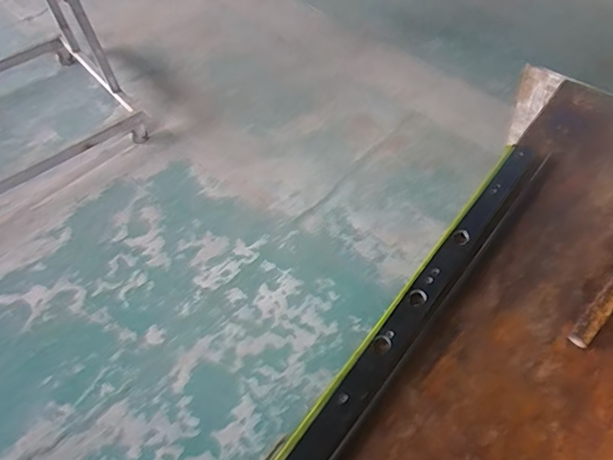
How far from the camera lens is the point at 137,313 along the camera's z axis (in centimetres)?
165.7

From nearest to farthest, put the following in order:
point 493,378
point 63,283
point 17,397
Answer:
point 493,378, point 17,397, point 63,283

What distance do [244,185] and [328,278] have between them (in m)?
0.558

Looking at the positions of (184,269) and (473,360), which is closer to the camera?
(473,360)

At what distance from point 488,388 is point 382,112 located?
1.622m

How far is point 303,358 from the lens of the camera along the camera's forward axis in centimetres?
152.9

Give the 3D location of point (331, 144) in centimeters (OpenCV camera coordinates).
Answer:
(11.3, -37.1, 206.4)

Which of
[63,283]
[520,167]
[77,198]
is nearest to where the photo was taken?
[520,167]

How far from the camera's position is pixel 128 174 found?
2036mm

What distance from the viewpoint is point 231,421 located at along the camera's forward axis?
1.433 meters

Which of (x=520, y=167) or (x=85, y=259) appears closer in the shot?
(x=520, y=167)

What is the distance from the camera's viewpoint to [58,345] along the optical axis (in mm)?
1624

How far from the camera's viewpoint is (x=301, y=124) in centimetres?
214.4

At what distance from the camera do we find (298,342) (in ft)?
5.125

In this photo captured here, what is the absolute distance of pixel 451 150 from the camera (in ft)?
6.631

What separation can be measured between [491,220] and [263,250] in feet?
3.392

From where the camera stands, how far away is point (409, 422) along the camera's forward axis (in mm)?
679

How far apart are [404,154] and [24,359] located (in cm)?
156.1

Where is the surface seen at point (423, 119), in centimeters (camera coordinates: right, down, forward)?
(52.7, -49.4, 211.0)

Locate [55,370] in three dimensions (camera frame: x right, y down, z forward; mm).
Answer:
(-780, 438, 1576)

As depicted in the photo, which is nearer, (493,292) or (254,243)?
(493,292)

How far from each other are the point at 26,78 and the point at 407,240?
78.18 inches

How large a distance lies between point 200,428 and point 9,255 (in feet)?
3.343
